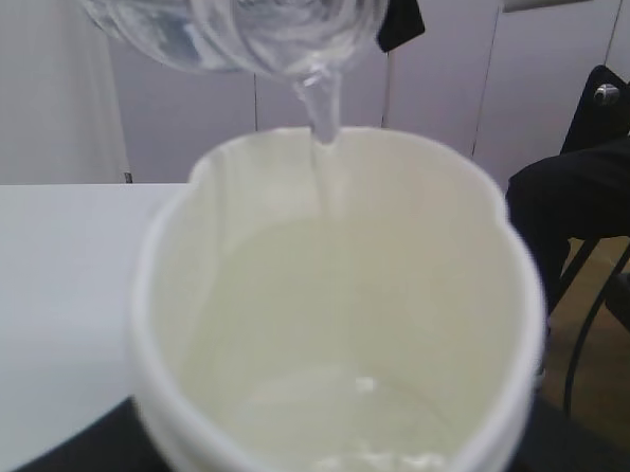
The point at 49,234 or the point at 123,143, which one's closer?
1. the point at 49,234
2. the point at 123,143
1. the point at 49,234
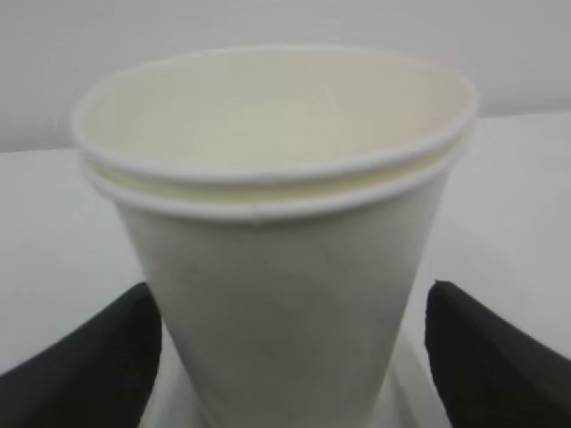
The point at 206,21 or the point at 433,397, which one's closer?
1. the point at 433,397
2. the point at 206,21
1. the point at 433,397
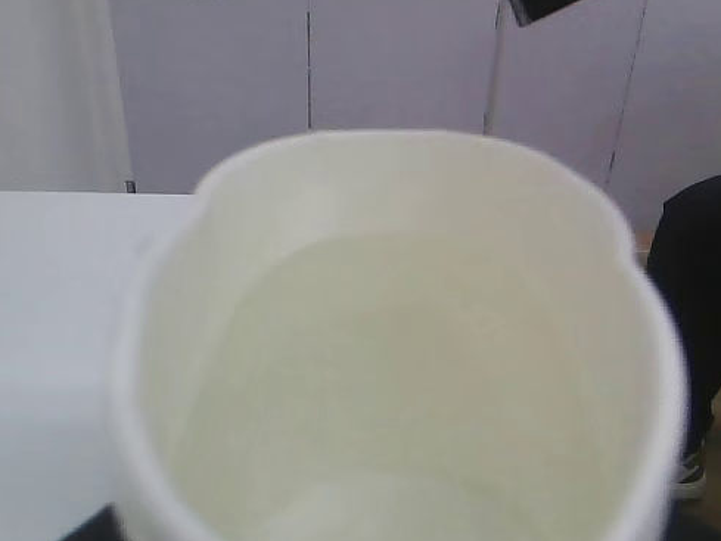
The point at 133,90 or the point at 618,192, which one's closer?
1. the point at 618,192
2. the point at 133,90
2. the point at 133,90
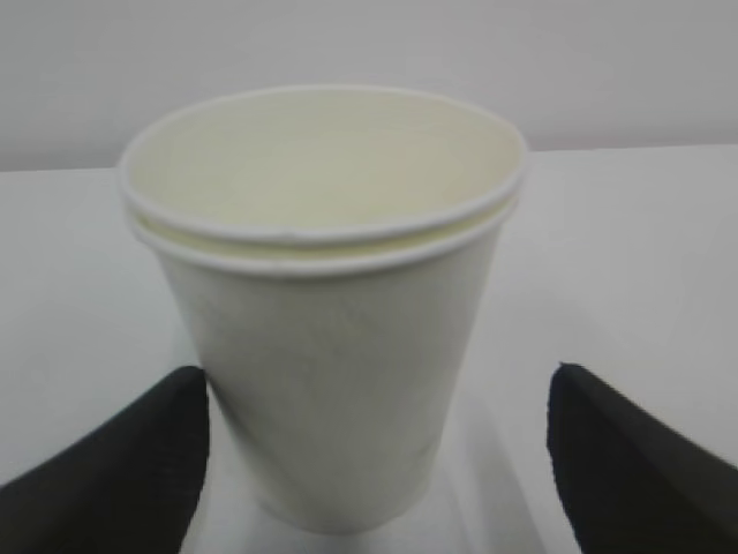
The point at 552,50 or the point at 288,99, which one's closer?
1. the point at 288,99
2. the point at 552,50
1. the point at 288,99
